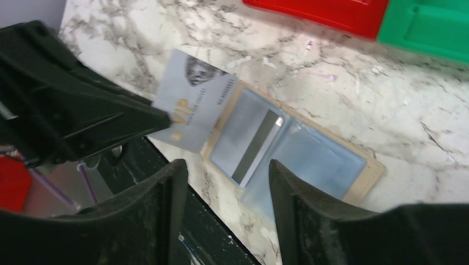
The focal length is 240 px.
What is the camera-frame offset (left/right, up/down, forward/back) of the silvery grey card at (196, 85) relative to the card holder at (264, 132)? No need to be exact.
6 centimetres left / 4 centimetres up / 6 centimetres back.
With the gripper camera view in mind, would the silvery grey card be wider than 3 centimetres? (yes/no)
Yes.
